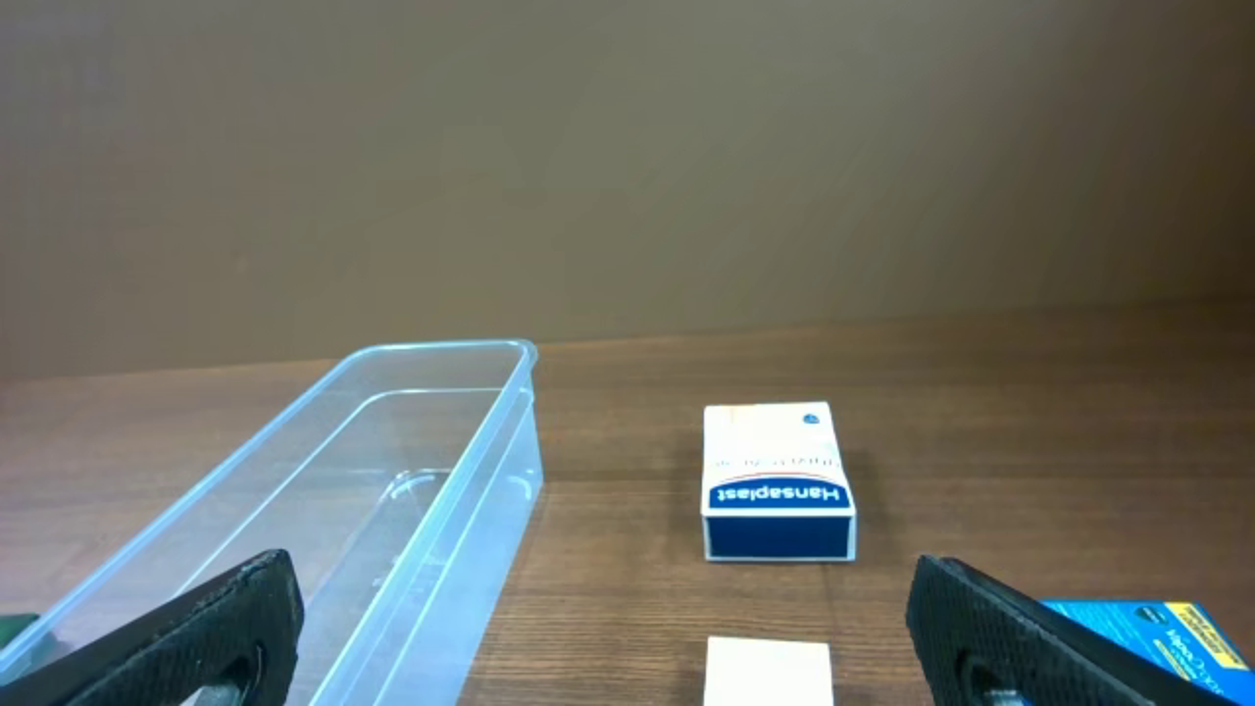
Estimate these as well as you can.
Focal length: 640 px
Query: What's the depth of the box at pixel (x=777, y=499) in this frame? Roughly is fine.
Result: 34 centimetres
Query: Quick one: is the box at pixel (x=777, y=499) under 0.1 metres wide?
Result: yep
